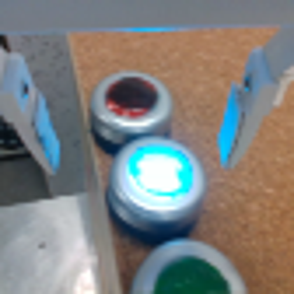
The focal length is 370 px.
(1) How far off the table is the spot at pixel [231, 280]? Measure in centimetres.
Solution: 3.7 centimetres.
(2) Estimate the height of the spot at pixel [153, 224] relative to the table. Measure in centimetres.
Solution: 3.0 centimetres.
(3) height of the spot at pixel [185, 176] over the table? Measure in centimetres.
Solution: 4.2 centimetres.
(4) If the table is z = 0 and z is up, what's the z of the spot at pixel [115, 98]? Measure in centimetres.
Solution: 4.2 centimetres.
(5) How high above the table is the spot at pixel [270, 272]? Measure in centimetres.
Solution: 0.0 centimetres.
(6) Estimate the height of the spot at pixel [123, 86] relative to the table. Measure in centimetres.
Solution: 4.2 centimetres.
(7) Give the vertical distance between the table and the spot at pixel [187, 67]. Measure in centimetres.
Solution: 0.0 centimetres.
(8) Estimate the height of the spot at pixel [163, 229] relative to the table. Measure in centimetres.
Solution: 2.6 centimetres.
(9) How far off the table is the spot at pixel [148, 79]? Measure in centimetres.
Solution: 4.0 centimetres.
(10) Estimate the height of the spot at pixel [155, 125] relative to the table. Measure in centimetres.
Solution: 3.3 centimetres.
